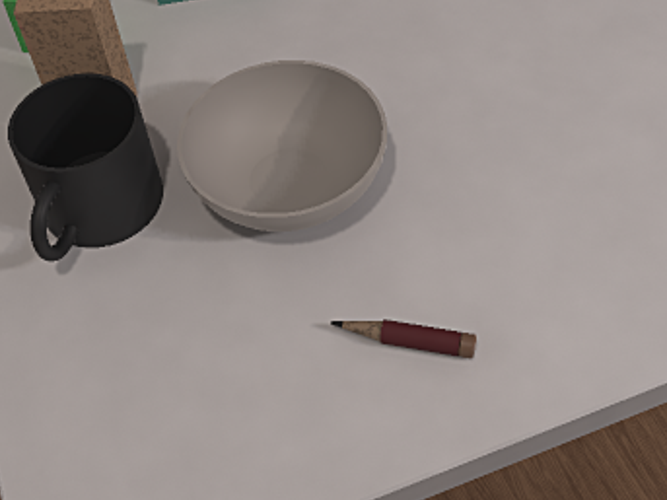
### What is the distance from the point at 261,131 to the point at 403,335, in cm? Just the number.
19.6

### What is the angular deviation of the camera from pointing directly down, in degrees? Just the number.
37

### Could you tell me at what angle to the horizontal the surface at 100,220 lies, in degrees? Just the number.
90

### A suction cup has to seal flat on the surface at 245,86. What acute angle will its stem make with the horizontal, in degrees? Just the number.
16

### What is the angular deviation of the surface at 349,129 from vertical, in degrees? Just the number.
42

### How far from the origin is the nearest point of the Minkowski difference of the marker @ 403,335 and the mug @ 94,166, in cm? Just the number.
15.1

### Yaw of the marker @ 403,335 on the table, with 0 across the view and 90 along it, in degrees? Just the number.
14

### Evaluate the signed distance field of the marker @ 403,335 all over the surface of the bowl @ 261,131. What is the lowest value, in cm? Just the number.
6.2

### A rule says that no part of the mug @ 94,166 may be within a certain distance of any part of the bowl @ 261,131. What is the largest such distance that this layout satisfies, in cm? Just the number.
1.8

